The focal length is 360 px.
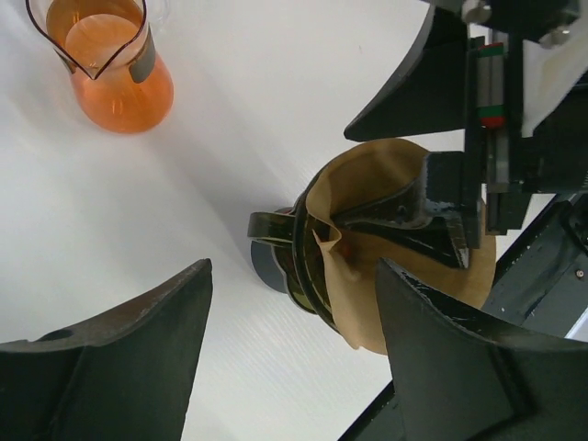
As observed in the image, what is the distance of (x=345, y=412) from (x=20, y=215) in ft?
1.22

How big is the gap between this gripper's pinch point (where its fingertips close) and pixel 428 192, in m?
0.06

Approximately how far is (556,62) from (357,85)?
0.35m

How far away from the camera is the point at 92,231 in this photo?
33.7 cm

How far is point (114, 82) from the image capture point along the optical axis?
27.2 centimetres

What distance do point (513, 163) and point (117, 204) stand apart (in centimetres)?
33.5

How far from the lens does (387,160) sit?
0.647 ft

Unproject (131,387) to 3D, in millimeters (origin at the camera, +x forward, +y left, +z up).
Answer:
(77, 36, -36)

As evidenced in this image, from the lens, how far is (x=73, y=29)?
26.7 centimetres

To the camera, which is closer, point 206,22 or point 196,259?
point 196,259

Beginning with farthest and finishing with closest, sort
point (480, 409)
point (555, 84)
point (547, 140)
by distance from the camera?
point (547, 140)
point (555, 84)
point (480, 409)

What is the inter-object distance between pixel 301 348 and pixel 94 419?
32.4 cm

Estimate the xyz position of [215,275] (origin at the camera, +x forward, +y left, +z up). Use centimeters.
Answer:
(36.0, 8.2, -5.2)

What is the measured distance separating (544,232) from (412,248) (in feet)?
1.24

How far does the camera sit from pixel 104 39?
276 mm

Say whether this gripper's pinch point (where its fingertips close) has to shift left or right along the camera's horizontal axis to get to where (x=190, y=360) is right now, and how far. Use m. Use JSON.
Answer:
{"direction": "left", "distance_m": 0.033}

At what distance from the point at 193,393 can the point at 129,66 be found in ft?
0.96

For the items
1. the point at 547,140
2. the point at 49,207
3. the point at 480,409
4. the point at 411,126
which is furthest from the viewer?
the point at 49,207

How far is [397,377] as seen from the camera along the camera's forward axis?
11.8 centimetres

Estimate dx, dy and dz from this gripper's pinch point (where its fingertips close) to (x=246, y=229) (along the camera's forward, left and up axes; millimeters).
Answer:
(223, 50, 12)

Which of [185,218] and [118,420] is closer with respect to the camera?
[118,420]

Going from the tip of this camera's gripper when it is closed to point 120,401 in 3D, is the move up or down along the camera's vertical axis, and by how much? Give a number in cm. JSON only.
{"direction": "down", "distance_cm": 1.9}

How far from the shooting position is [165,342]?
3.80 inches

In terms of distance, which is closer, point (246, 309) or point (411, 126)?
point (411, 126)

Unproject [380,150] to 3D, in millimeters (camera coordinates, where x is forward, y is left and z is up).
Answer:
(192, -45, 39)

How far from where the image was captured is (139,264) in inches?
13.52

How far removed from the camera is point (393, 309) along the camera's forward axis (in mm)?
121
